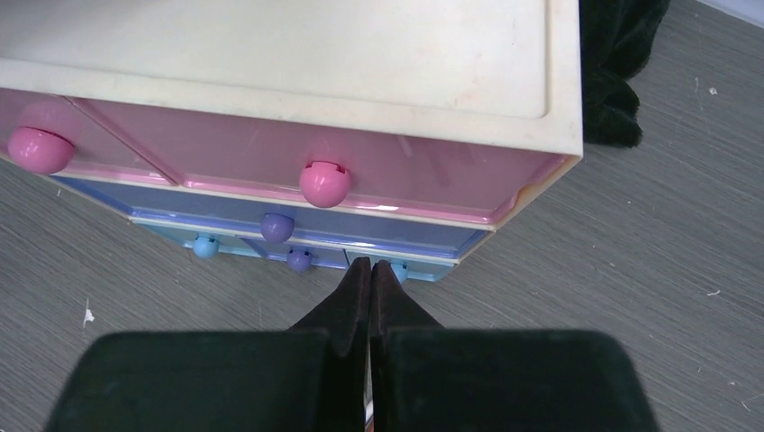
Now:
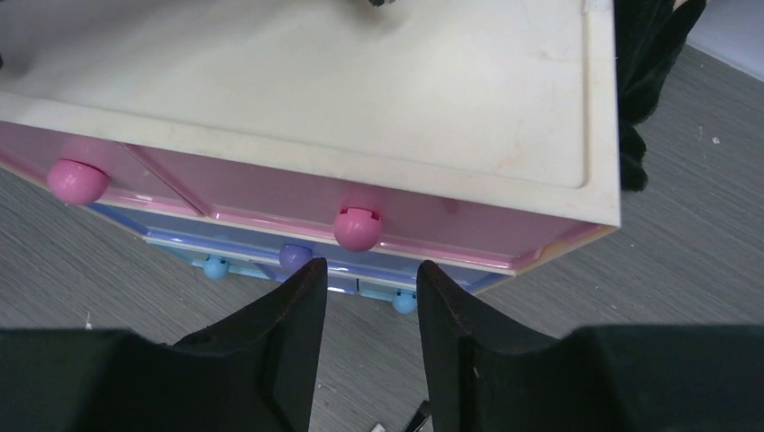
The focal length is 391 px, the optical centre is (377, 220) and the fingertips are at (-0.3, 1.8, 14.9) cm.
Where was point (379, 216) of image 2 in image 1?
[346, 170]
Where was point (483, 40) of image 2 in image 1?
out of view
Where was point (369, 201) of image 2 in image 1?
[335, 153]
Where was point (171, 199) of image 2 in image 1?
[143, 169]
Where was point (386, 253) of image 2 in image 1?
[363, 214]
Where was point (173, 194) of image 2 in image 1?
[142, 162]
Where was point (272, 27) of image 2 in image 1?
out of view
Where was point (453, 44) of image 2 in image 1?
out of view
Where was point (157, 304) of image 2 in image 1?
[154, 287]
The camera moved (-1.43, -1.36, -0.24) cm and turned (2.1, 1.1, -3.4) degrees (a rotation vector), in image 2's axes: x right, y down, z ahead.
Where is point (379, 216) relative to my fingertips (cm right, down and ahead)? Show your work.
In image 1: (346, 170)
Lens distortion: small
Corrected for the turn = (346, 170) rotated by (-2.1, -1.1, 3.4) degrees = (341, 182)
Disparity in x = 341 − 379 = -38 px
Pixels from centre = 341 − 377 = -36 px
Depth = (focal length × move right − pixels from centre × move ahead) / disparity = (391 × (-1.43) − (-36) × (-0.24)) / (-38) = (-559.13 − 8.64) / (-38) = -567.77 / (-38) = 14.9 cm
Right of the camera = (x − centre x) × depth / focal length = (379 − 377) × 14.9 / 391 = 0.1 cm
Down from the camera = (y − centre y) × depth / focal length = (216 − 220) × 14.9 / 391 = -0.2 cm
Offset = (right, down, depth) − fingertips = (0.1, -0.2, 14.9) − (-0.3, 1.8, 14.9) = (0.4, -2.0, 0.0) cm
If I closed now, would that point be between the fingertips? maybe
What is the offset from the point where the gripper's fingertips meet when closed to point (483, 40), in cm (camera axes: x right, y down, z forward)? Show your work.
In image 1: out of view, so can't triangulate
Depth by eye ≈ 13.3 cm
Right of the camera = (x − centre x) × depth / focal length = (483 − 377) × 13.3 / 391 = 3.6 cm
Down from the camera = (y − centre y) × depth / focal length = (40 − 220) × 13.3 / 391 = -6.1 cm
Offset = (right, down, depth) − fingertips = (3.6, -6.1, 13.3) − (-0.3, 1.8, 14.9) = (3.9, -7.9, -1.6) cm
If I closed now, would that point be between the fingertips? no
